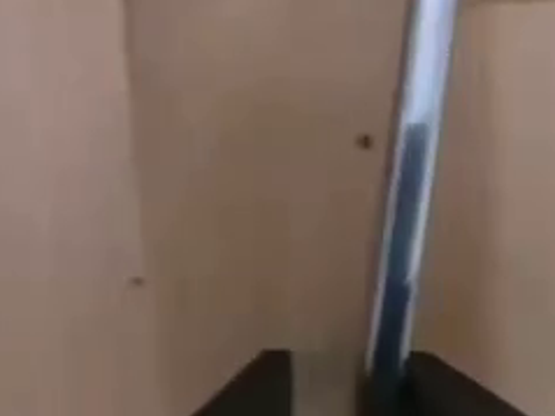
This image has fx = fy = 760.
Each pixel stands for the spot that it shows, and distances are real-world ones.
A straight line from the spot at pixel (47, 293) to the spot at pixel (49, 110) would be three centimetres long.
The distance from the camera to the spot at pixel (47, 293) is eleven centimetres.
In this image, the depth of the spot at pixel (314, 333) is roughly eleven centimetres.
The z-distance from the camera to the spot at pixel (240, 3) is eleven centimetres.
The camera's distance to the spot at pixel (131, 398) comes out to eleven centimetres.
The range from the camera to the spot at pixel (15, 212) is eleven centimetres.
